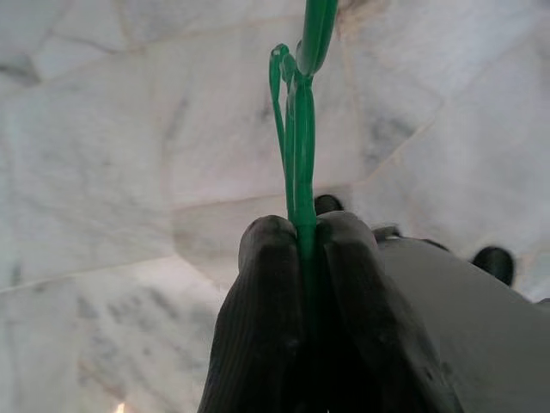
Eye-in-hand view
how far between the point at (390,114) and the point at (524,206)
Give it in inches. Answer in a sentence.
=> Going straight from the point at (390,114) to the point at (524,206) covers 11.2 inches.
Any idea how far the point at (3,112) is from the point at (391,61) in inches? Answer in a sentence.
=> From the point at (3,112) to the point at (391,61) it is 30.7 inches.
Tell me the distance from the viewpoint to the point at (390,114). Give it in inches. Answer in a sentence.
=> The camera's distance to the point at (390,114) comes out to 24.4 inches.
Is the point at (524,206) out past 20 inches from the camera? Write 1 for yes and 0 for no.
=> 1
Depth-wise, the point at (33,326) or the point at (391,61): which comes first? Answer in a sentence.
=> Of the point at (33,326) and the point at (391,61), the camera is closer to the point at (391,61).
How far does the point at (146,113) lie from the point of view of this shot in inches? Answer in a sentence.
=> The point at (146,113) sits 26.1 inches from the camera.
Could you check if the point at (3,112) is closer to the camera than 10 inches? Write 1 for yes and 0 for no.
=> 0
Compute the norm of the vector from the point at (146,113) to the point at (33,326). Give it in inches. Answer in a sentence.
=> The point at (146,113) and the point at (33,326) sit about 19.4 inches from each other.
